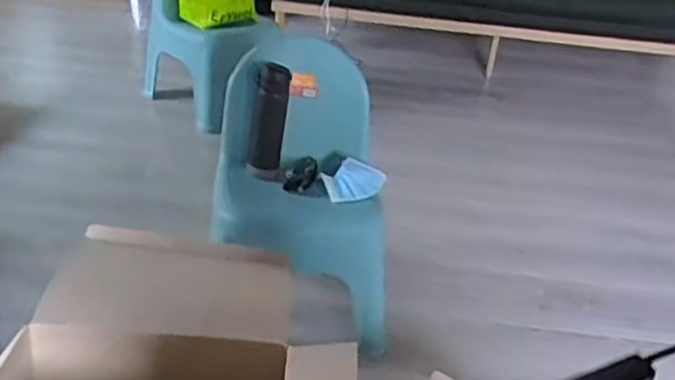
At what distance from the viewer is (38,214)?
1.887 metres

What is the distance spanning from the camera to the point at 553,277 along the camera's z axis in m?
1.863

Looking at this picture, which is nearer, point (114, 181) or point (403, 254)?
point (403, 254)

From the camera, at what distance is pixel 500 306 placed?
172.4 centimetres

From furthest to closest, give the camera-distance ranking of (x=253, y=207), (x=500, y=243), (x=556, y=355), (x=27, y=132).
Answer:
(x=27, y=132) > (x=500, y=243) > (x=556, y=355) > (x=253, y=207)

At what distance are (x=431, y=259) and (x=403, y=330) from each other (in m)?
0.282

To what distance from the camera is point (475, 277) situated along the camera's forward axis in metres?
1.809

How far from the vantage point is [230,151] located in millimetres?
1483

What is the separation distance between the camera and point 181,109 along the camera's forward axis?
258.9 centimetres

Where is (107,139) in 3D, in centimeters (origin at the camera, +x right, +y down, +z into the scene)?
(-75.7, -16.5, 227.4)

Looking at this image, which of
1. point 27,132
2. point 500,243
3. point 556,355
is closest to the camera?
point 556,355

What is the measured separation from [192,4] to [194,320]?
1681 mm

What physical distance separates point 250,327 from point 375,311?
672 millimetres

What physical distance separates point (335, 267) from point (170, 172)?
850 mm

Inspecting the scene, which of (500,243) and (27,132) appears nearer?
(500,243)

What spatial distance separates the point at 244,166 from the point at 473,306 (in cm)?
66.4

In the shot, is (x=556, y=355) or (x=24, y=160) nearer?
(x=556, y=355)

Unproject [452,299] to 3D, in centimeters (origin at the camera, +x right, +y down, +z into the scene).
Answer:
(28.4, 26.9, 171.1)

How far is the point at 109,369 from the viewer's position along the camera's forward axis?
726 mm

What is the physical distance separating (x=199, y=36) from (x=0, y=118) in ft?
2.291

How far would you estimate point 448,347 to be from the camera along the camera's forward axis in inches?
63.23

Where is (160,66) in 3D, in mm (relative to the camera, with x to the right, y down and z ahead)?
(-688, -477, 2688)

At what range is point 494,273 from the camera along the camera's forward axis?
6.054ft
